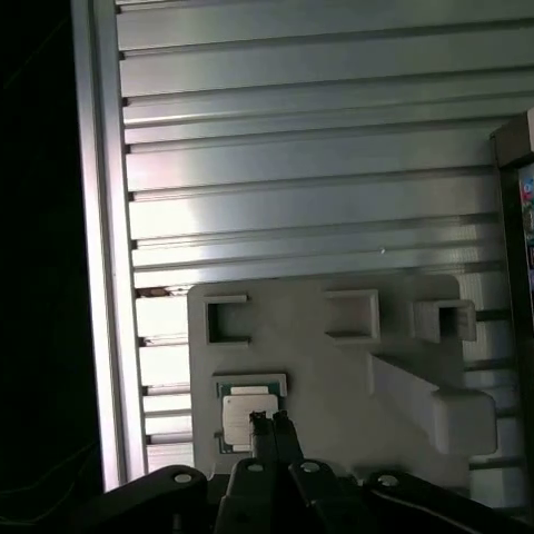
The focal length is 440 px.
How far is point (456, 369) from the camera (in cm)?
34.8
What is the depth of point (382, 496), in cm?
10.3
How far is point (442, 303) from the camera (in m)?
0.31
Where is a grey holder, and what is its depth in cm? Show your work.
Position in the image: (438, 319)
Edge pixels: (412, 321), (475, 321)
Span in the image = 475 − 412 = 63 px
Real span ≈ 4.5 cm
Distance = focal length × real span ÷ span in the image = 440 × 4.5 ÷ 63 = 31.4 cm
